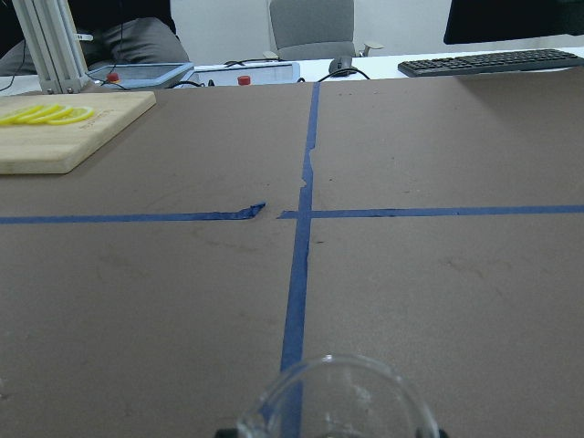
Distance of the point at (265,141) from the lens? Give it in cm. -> 46cm.
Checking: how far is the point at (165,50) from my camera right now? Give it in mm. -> 1426mm.
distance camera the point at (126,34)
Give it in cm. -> 151cm.
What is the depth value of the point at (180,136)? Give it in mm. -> 492mm.
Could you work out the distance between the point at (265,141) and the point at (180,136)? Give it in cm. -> 11cm.
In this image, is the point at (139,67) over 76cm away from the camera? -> Yep.
